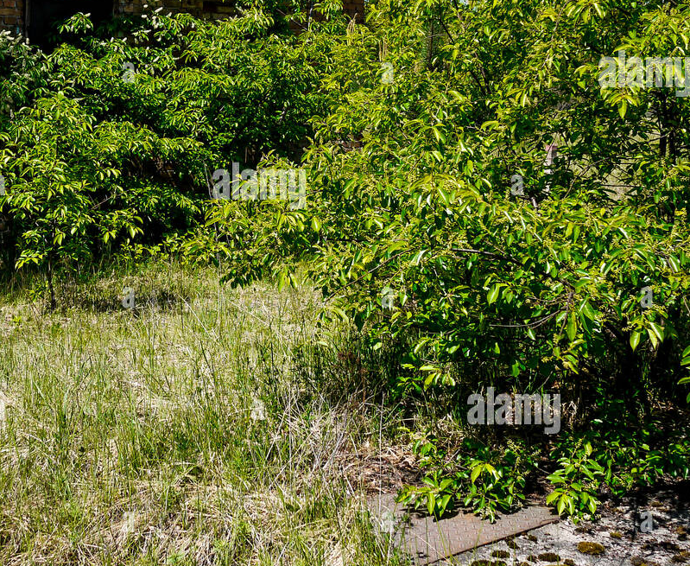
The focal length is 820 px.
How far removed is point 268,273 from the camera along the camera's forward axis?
17.6ft

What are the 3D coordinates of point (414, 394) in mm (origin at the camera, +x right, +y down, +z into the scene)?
(438, 717, 5462)

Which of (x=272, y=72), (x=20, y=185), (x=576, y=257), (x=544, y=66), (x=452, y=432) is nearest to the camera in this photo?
(x=576, y=257)

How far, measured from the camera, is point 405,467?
4.68 m

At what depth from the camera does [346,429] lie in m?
4.83

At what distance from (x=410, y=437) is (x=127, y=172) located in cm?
552

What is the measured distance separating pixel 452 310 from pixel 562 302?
0.48 m

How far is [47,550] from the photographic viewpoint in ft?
11.5

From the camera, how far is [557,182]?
15.1ft

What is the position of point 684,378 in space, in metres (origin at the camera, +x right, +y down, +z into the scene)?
(1.44, 0.40, 3.72)

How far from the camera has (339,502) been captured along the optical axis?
409 cm

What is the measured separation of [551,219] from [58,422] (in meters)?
2.85

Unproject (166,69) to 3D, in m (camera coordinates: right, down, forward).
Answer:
(-2.03, -2.43, 9.05)

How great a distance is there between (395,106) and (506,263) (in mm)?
1450

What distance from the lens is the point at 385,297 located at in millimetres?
3914

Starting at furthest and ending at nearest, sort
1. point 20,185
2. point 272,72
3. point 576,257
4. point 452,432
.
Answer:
point 272,72
point 20,185
point 452,432
point 576,257

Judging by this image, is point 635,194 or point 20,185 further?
point 20,185

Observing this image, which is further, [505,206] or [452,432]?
[452,432]

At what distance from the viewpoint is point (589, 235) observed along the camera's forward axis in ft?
11.6

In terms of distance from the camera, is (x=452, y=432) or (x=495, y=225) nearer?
(x=495, y=225)

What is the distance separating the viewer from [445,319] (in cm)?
386

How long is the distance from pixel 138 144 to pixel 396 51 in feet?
11.7

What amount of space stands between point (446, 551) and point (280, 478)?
2.99 ft
